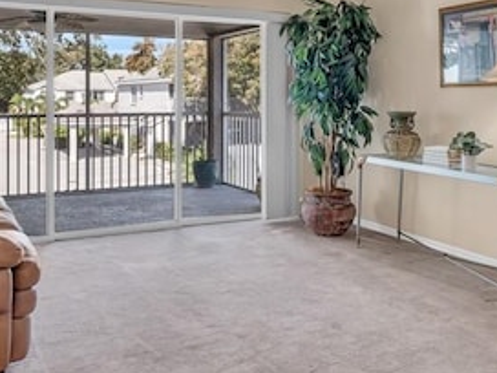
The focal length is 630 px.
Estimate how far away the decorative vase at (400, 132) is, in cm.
467.2
